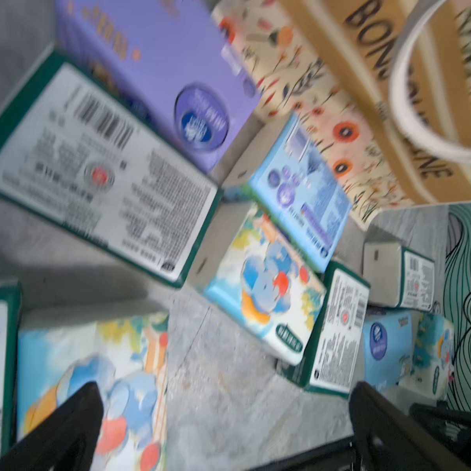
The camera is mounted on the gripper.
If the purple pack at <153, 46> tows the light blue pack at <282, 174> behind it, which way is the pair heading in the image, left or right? left
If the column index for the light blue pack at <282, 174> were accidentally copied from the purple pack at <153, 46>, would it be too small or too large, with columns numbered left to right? too small
